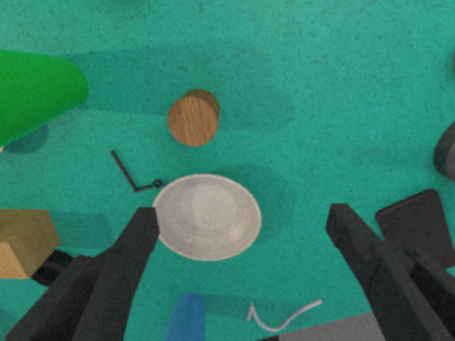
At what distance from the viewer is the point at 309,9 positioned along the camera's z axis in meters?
0.189

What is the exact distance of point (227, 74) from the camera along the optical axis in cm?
21.2

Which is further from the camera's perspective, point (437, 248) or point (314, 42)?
point (437, 248)

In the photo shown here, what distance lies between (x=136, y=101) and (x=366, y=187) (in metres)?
0.276

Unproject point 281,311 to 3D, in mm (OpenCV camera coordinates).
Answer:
(93, 239, 381)

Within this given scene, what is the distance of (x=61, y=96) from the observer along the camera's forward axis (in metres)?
0.180

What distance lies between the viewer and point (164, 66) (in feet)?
0.689

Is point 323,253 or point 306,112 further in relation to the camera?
point 323,253

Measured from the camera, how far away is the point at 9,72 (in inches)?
5.38

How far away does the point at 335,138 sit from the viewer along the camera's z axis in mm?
241

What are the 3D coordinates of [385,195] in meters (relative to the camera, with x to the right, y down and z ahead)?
(0.193, 0.030, 0.273)

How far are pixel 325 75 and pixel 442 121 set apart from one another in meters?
0.136

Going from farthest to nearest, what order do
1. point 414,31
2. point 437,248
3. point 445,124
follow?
1. point 437,248
2. point 445,124
3. point 414,31

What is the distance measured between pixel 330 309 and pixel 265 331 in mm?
123

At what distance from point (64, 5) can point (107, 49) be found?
0.043m

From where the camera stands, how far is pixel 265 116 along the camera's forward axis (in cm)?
23.1

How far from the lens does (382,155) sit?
0.249 meters
